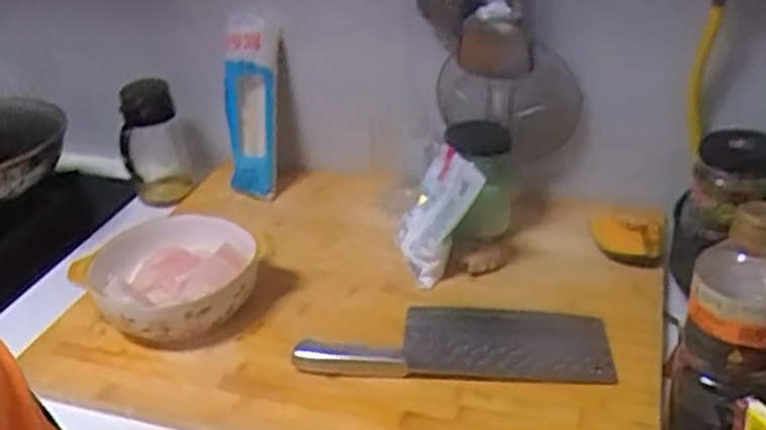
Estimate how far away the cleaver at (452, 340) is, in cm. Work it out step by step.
Endpoints: (297, 344), (612, 354)
Physical span ≈ 33.7 cm
Span in the image = √((612 − 297)² + (354 − 344)²) = 315 px
Focal length ≈ 780 px
Depth = focal length × physical span ÷ span in the image = 780 × 33.7 ÷ 315 = 83.4 cm
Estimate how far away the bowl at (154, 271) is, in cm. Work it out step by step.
Endpoints: (72, 280), (255, 280)
Physical span ≈ 21.8 cm
Span in the image = 255 − 72 = 183 px
Depth = focal length × physical span ÷ span in the image = 780 × 21.8 ÷ 183 = 92.9 cm
